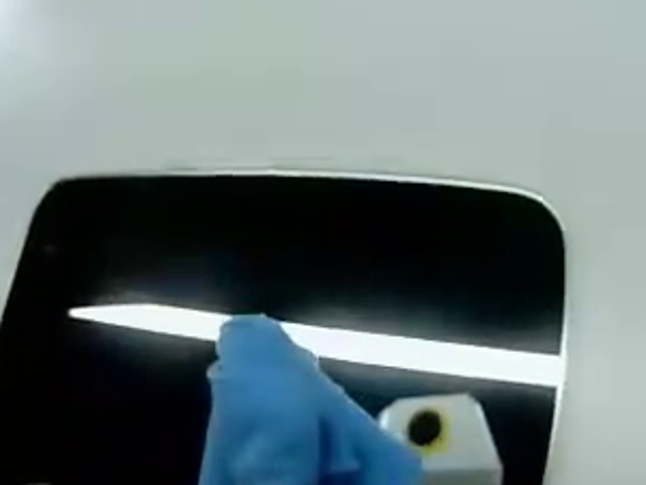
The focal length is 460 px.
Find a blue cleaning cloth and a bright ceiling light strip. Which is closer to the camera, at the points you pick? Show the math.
Blue cleaning cloth: at (291, 451), depth ≈ 10.3 cm
Bright ceiling light strip: at (334, 343), depth ≈ 13.8 cm
Compare the depths: 10.3 < 13.8
Answer: blue cleaning cloth
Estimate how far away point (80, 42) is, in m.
0.252
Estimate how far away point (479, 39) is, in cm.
15.2
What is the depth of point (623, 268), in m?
0.113
